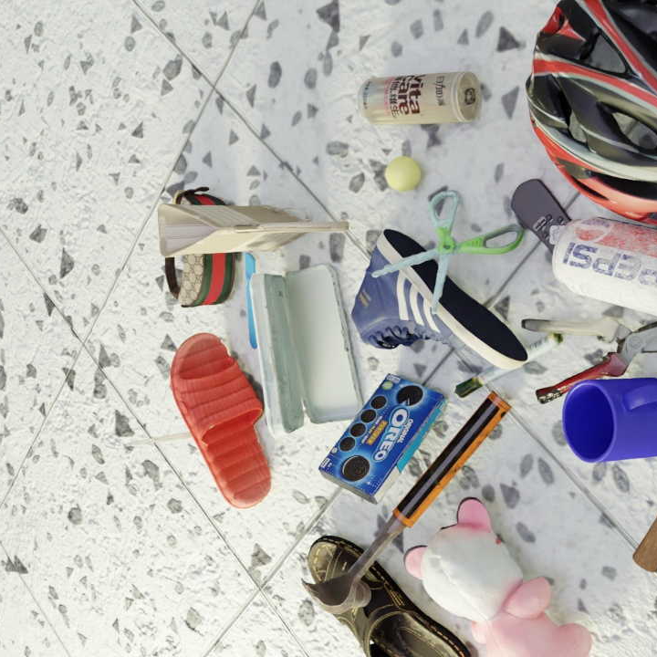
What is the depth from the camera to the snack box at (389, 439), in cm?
97.0
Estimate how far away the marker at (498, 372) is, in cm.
93.2
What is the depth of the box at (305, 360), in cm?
105.9
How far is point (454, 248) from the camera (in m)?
0.894
